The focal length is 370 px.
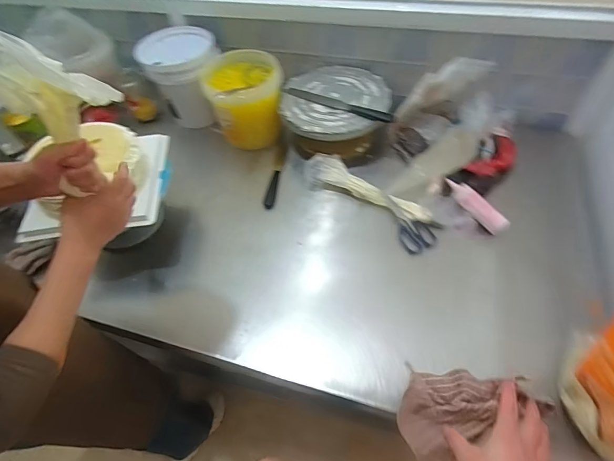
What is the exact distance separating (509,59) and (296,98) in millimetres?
572

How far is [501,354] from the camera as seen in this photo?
25.83 inches

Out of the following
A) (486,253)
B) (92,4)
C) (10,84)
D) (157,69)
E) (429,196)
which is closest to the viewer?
(10,84)

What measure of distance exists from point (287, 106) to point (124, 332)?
67.8cm

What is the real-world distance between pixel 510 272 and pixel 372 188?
35.1 centimetres

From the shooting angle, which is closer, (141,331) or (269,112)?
(141,331)

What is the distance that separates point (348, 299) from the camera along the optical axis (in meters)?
0.761

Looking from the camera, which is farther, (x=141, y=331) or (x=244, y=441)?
(x=244, y=441)

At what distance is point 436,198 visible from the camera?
0.874 metres

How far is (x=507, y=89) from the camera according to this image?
39.58 inches

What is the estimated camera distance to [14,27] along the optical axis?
127.1cm

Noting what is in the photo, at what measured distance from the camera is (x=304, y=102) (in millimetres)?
972

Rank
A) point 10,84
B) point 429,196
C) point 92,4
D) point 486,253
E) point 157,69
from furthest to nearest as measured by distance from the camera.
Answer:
point 92,4 > point 157,69 > point 429,196 > point 486,253 > point 10,84

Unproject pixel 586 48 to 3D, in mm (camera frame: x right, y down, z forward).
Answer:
(668, -435, 876)

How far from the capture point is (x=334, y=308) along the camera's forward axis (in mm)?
754

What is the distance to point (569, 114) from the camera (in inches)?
37.75

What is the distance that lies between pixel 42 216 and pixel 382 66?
897 mm

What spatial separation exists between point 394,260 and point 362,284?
90mm

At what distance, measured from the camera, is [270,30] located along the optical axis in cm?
105.6

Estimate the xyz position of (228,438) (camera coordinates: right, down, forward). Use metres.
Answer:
(-0.292, 0.771, 1.364)

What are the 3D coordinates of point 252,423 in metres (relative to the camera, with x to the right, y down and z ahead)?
(-0.205, 0.726, 1.379)

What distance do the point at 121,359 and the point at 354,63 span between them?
37.97 inches
